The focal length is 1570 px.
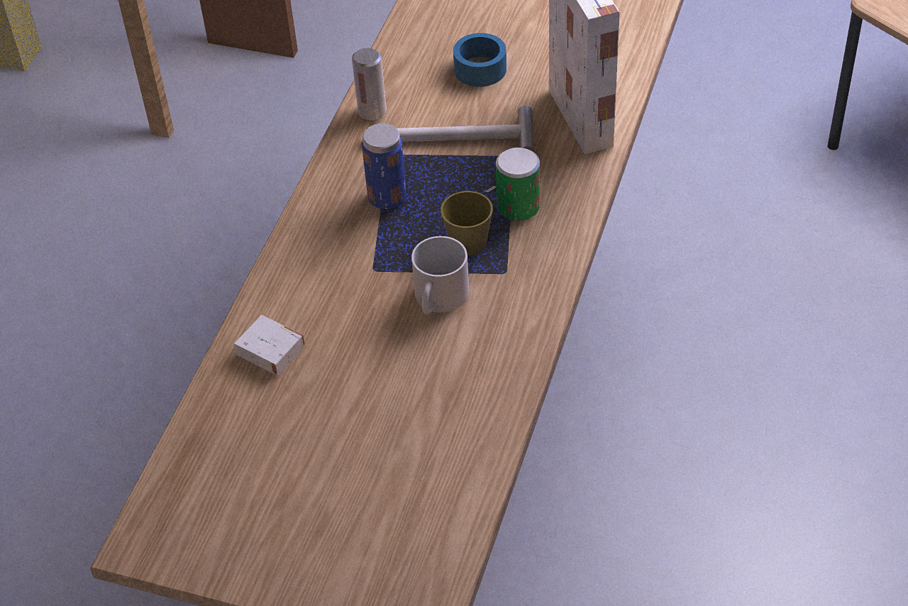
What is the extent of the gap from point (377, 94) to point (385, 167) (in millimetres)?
243

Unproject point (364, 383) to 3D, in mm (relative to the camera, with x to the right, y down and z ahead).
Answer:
(-140, 127, 2481)

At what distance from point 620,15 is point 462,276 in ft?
2.643

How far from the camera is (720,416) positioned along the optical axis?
11.403ft

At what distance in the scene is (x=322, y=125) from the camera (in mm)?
4172

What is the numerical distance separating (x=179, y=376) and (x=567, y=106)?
4.119 feet

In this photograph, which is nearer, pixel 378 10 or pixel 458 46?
pixel 458 46

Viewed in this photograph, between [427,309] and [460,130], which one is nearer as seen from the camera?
[427,309]

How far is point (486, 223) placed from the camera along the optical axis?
260.4 cm

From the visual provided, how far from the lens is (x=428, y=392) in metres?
2.464

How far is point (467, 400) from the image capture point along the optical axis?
245.0 centimetres

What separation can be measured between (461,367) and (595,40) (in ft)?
1.964

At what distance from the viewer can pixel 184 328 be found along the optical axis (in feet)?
12.183

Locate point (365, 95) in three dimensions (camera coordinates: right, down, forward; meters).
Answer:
(-0.160, -0.376, 2.846)

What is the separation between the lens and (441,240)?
257.1 cm

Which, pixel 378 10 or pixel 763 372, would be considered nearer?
pixel 763 372

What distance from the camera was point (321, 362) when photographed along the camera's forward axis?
2.514 metres

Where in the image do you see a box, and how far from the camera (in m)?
(269,345), 2.505 m

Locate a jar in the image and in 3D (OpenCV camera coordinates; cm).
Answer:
(384, 166), at (-11.8, -23.1, 265.6)
